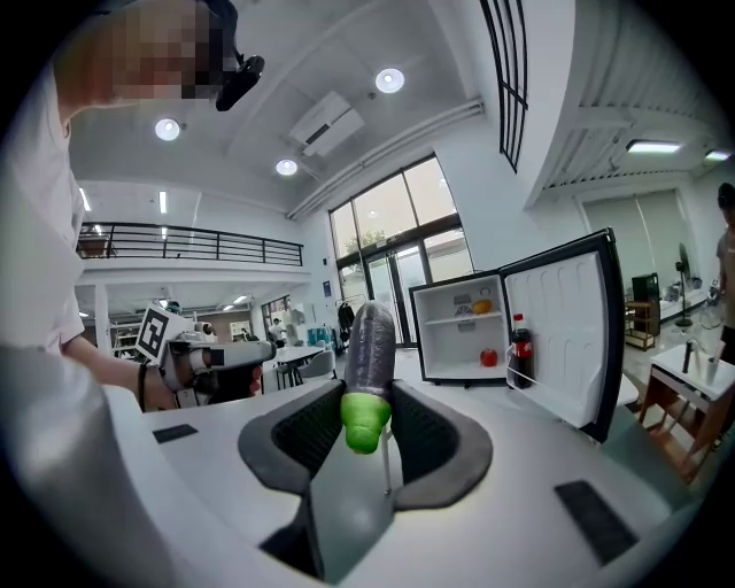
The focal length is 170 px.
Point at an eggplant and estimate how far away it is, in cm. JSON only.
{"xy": [371, 341], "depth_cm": 10.6}
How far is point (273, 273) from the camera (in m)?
4.39
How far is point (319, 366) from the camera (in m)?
1.77
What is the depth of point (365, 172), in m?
3.91
